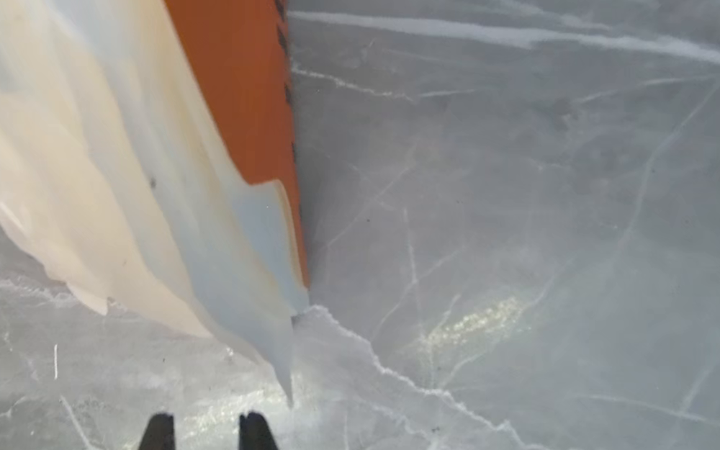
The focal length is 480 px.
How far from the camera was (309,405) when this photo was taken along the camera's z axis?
0.169 m

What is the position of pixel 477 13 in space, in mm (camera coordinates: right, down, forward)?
(34, -62, 160)

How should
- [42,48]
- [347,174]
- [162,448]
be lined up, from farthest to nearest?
[347,174] > [162,448] > [42,48]

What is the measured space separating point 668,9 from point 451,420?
0.129 m

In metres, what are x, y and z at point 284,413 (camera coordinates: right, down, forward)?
(-0.026, 0.058, 0.169)

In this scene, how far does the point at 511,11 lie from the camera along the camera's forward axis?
16.1 centimetres

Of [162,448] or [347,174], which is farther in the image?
[347,174]

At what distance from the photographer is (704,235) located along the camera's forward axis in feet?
0.560

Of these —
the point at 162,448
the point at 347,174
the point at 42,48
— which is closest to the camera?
the point at 42,48

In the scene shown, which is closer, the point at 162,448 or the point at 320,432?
the point at 162,448

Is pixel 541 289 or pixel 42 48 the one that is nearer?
pixel 42 48

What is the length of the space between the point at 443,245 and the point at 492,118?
3.9cm

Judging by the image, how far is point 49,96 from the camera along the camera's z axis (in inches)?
2.19

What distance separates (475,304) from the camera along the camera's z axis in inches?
6.65

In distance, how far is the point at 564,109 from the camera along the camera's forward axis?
16.5 cm

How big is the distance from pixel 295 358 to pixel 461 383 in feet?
0.166

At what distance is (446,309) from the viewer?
0.168m

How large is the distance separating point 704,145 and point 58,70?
0.569 ft

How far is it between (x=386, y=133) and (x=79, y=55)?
0.386 feet

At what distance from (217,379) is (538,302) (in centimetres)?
10.3

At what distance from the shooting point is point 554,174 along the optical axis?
0.546 feet

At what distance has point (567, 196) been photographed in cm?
16.7

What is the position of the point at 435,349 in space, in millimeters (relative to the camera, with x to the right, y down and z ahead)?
(20, 35, 170)
